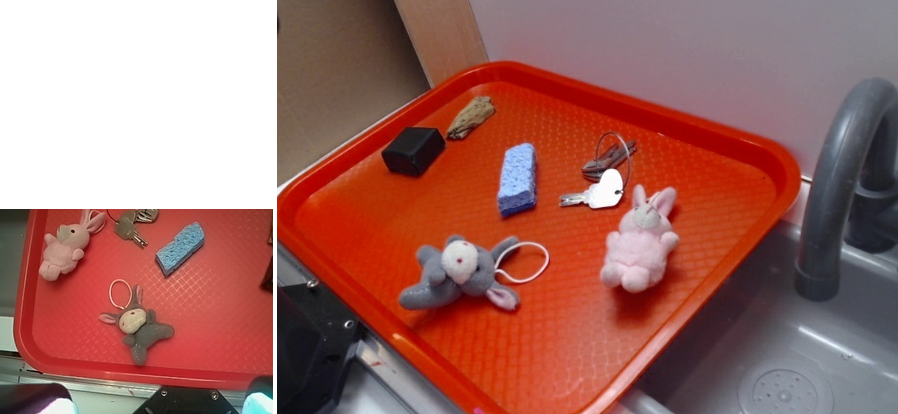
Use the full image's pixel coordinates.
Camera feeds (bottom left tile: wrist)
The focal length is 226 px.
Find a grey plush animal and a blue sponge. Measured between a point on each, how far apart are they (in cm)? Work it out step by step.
Grey plush animal: pixel (139, 327), depth ≈ 25.9 cm
Blue sponge: pixel (180, 248), depth ≈ 27.6 cm
Offset in the image plane ≈ 10.8 cm
Depth offset = 27.6 - 25.9 = 1.7 cm
Straight-line distance = √(offset in the image plane² + depth offset²) = √(10.8² + 1.7²) = 10.9 cm
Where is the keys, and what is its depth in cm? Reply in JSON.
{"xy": [129, 222], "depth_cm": 29.8}
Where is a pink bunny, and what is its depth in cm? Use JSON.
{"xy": [67, 245], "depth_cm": 27.3}
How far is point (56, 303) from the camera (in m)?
0.299
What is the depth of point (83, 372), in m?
0.279
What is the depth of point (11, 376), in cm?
30.0
